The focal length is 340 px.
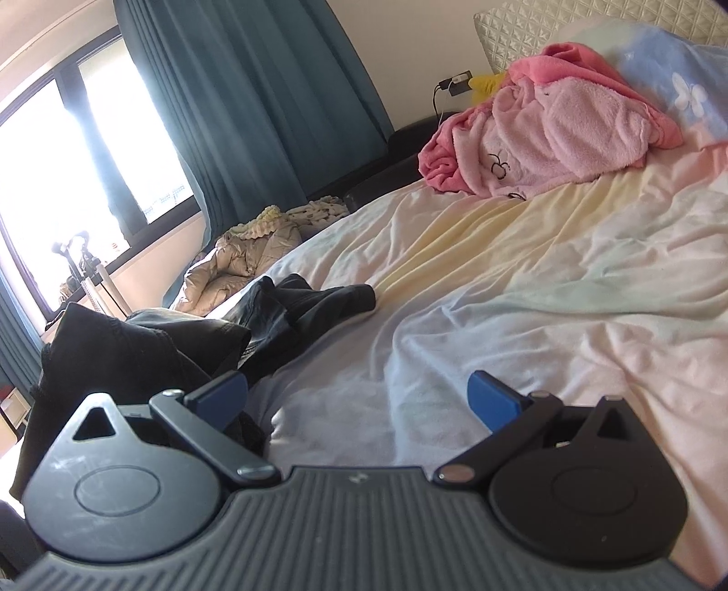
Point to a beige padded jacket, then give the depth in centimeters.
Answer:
(240,263), 125.9 centimeters

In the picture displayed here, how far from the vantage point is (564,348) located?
0.690 feet

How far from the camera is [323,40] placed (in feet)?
5.28

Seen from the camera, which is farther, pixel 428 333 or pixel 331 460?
pixel 428 333

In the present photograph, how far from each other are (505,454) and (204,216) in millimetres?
1753

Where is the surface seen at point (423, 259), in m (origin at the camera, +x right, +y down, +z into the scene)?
(0.091, -0.044, 0.451)

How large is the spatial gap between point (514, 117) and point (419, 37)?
1165 millimetres

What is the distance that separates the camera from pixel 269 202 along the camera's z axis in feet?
5.53

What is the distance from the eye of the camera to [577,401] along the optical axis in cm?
16.8

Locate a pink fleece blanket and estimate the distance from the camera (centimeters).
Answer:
(546, 122), 42.1 centimeters

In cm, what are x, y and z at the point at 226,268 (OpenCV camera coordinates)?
(-50.9, -9.2, 126.3)

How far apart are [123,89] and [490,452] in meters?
2.26

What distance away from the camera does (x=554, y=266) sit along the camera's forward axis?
0.30m

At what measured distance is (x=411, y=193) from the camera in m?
0.67

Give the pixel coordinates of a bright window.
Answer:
[59,167]

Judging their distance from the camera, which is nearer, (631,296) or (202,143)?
(631,296)

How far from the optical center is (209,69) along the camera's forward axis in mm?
1384

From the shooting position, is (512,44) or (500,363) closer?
(500,363)

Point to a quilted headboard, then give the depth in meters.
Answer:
[523,32], 0.766 meters

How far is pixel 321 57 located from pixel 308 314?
1884mm

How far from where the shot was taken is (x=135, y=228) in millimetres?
1597
